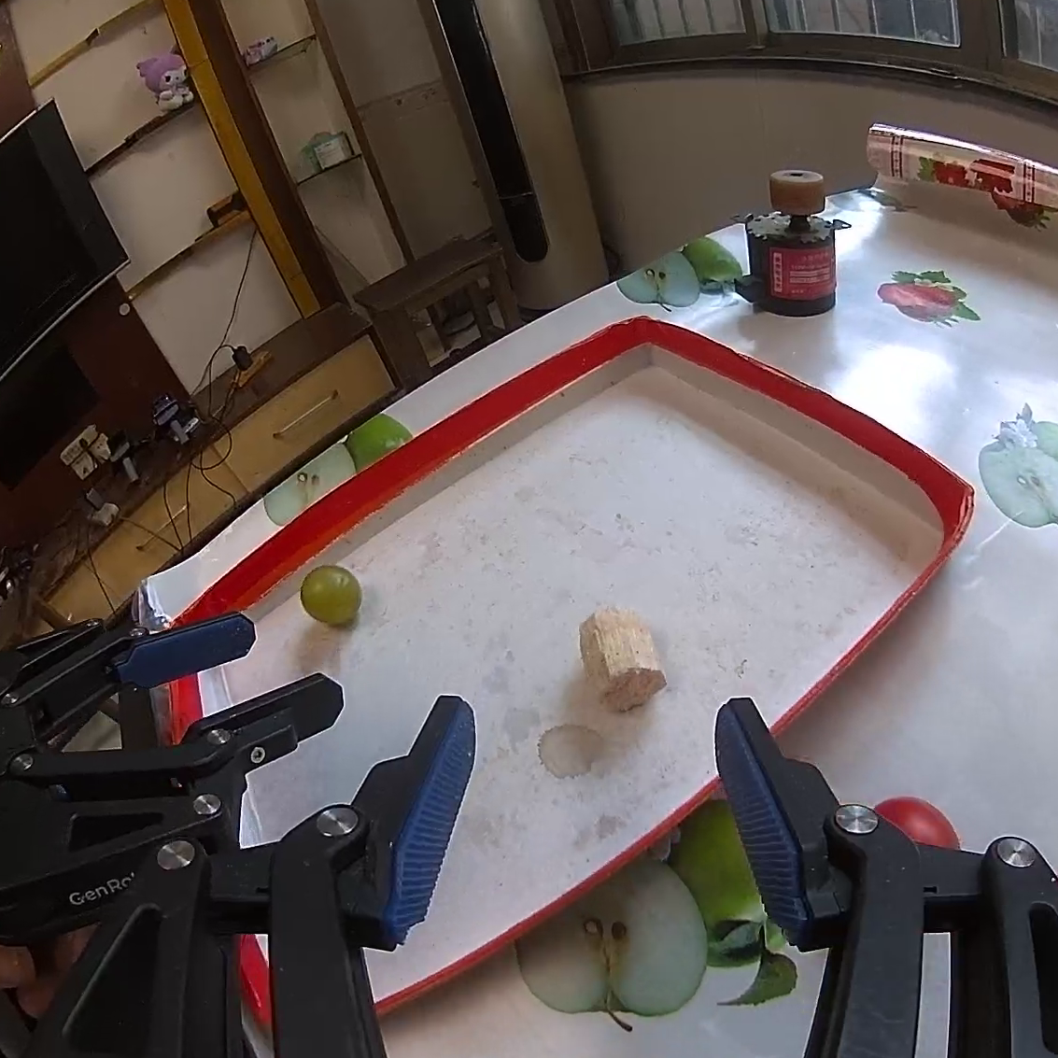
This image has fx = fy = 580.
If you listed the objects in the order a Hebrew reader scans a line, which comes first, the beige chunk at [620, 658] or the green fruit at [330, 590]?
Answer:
The beige chunk.
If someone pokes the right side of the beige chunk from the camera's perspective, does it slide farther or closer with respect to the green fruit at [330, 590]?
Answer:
Closer.
